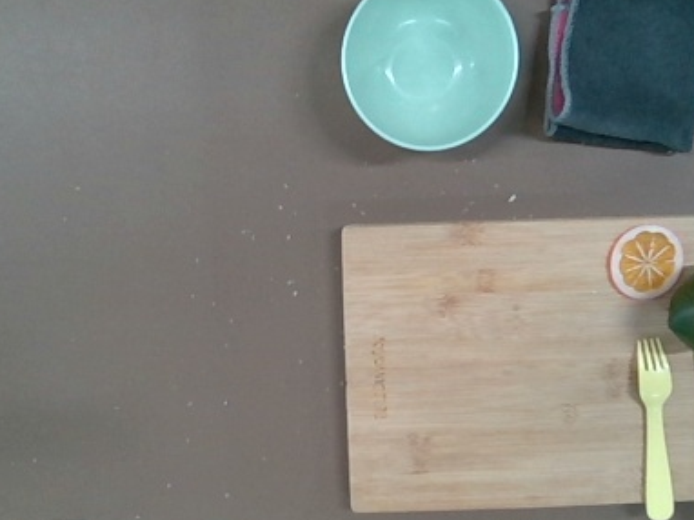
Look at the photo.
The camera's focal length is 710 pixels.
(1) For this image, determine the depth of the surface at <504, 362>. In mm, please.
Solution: about 553 mm
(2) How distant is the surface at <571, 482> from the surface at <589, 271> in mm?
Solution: about 176 mm
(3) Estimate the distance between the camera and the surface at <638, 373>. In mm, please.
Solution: about 546 mm
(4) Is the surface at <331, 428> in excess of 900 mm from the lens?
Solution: nope
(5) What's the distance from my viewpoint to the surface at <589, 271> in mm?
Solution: about 541 mm
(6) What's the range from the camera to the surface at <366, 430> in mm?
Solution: about 563 mm
